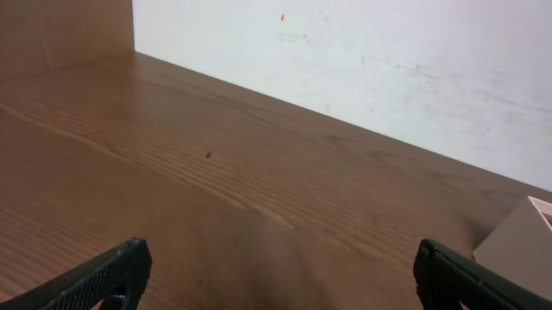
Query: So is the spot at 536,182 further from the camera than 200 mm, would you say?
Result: Yes
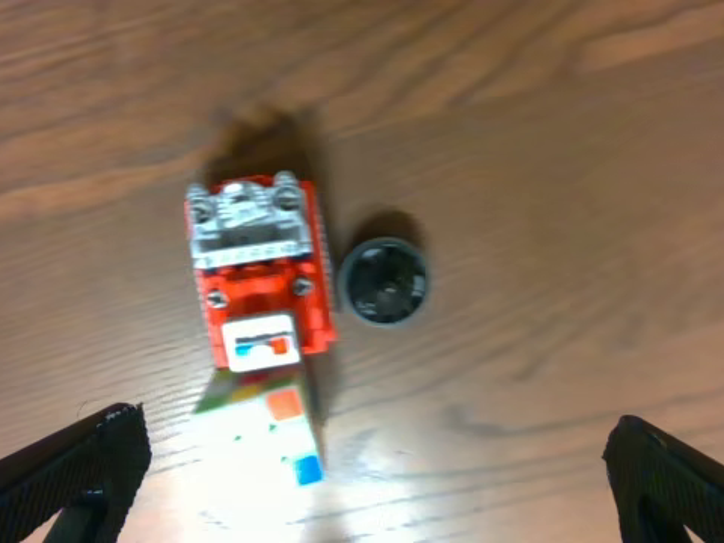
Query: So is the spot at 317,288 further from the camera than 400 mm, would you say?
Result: No
